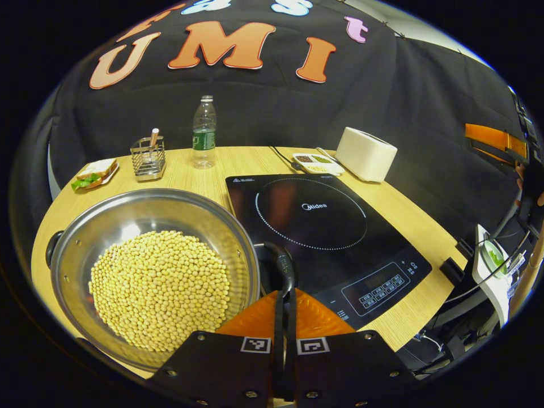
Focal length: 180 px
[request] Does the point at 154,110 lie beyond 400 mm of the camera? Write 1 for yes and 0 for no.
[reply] 1
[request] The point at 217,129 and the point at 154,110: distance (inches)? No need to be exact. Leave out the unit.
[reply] 11
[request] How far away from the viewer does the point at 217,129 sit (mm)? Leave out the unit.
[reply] 634
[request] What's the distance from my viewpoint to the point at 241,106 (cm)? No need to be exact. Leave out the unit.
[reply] 59
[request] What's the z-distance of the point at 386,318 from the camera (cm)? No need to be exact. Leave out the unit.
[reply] 18
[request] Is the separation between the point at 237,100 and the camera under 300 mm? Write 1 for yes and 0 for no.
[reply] 0
